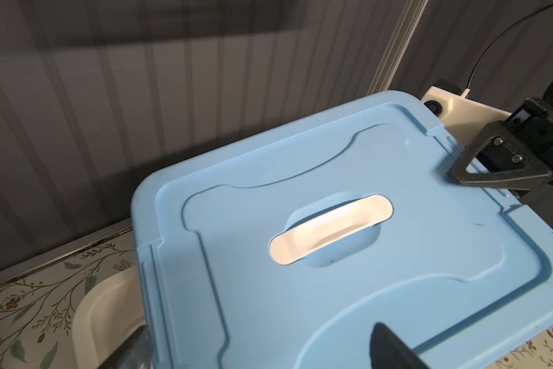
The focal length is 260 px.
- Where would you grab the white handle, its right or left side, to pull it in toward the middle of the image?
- left
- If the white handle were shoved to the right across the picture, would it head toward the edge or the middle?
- the edge
